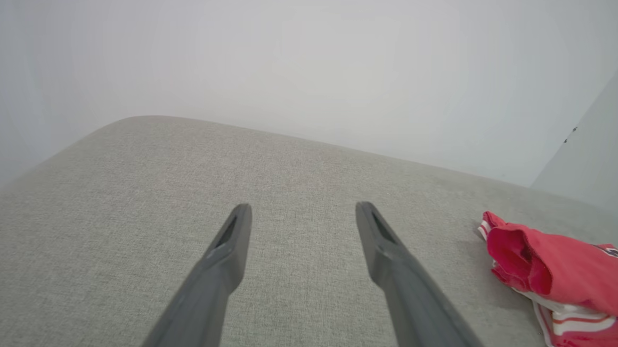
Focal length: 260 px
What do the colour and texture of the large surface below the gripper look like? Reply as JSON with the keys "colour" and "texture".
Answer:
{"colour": "grey", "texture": "finely speckled"}
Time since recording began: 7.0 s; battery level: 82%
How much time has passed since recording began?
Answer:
7.0 s
Please verify whether the lens is less than 400 mm from the spot at (562, 284). (yes/no)
Answer:
yes
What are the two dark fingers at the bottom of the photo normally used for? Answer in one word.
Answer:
Gripping
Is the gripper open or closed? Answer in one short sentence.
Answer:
The gripper is open, with a gap between its two fingers.
